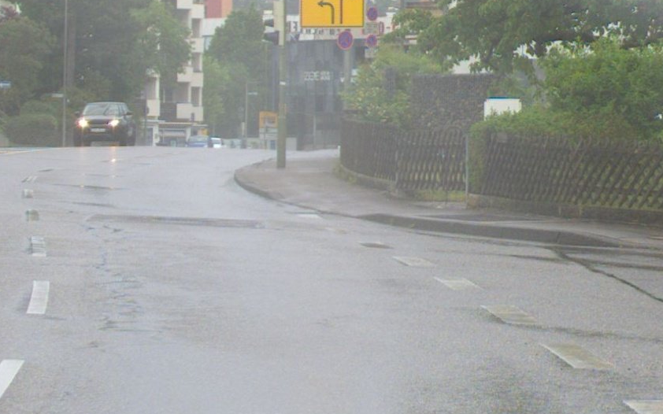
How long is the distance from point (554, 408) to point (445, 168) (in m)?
23.0

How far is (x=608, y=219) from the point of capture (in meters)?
31.0

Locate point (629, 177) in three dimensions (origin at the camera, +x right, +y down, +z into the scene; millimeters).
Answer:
(3460, -342, 31224)

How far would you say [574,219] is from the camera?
31.3 m

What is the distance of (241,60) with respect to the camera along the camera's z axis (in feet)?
199

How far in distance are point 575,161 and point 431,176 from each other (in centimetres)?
578

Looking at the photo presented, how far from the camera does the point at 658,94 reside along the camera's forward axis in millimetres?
33985

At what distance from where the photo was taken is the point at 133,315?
58.4ft

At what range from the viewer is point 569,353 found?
629 inches

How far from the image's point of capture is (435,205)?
3492 cm

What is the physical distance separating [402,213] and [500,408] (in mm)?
19628

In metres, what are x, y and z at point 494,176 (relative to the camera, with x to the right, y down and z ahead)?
(2.06, -0.38, 33.94)

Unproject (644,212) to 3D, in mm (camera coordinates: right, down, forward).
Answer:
(3568, 70, 30643)

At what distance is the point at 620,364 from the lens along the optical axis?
15247 millimetres

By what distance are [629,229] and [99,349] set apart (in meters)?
14.3

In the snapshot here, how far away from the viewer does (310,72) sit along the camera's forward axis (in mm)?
49359

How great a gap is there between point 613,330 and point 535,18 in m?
22.9

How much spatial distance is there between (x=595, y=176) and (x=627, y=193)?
0.51 m
